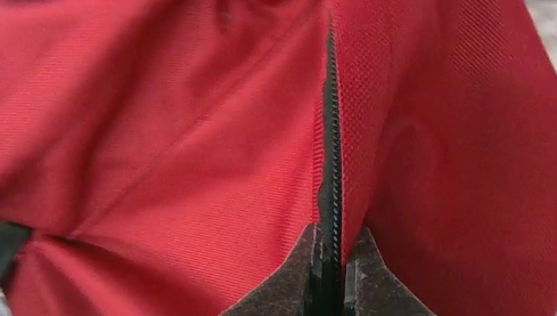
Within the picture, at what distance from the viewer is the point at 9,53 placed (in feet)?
0.865

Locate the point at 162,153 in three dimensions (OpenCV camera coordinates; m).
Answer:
(-0.053, -0.002, 0.243)

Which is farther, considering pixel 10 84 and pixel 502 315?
pixel 10 84

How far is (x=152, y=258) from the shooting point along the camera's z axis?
0.253 metres

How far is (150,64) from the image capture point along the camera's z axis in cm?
23.3

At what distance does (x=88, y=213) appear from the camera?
266mm

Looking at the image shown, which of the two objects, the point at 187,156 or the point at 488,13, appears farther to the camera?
the point at 187,156

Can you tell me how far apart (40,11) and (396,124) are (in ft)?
0.608

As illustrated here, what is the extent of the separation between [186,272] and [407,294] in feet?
0.570

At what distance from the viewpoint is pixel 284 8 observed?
21.8 cm

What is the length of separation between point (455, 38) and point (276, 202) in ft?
0.346

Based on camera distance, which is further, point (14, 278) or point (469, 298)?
point (14, 278)

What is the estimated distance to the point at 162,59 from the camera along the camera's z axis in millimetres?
231

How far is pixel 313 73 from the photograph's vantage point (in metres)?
0.215

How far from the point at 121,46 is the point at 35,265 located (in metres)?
0.123

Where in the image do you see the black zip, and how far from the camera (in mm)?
(330, 147), 130 mm

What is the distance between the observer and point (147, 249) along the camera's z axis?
0.255m

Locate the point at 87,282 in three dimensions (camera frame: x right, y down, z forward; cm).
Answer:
(-9.1, 6.1, 25.6)
